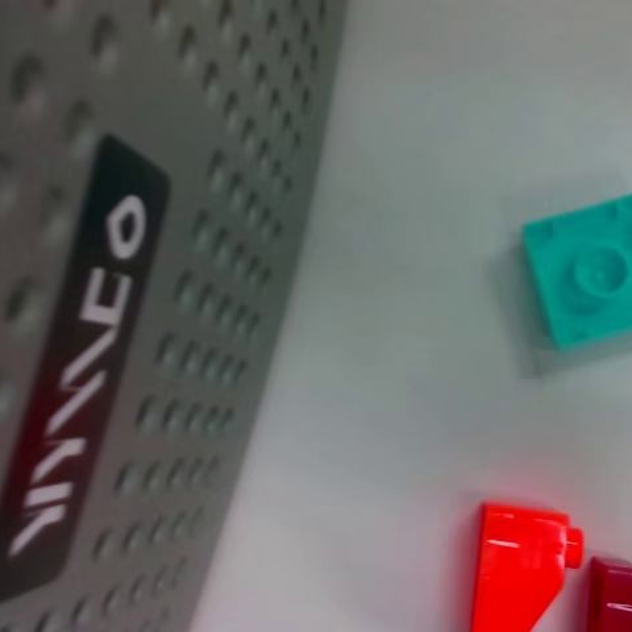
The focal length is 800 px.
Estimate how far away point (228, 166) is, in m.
0.14
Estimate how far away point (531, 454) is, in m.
0.20
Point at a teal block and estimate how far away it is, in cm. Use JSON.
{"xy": [599, 260], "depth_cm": 19.5}
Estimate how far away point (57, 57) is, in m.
0.08
